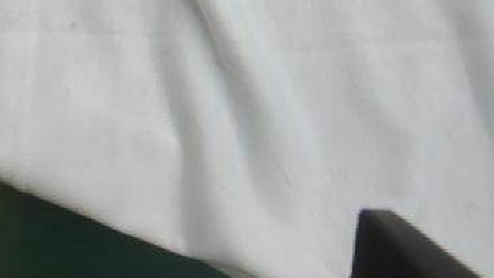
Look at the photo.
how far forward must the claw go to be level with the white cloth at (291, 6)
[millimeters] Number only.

171

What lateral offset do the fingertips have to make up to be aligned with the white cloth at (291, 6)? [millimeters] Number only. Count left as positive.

-50

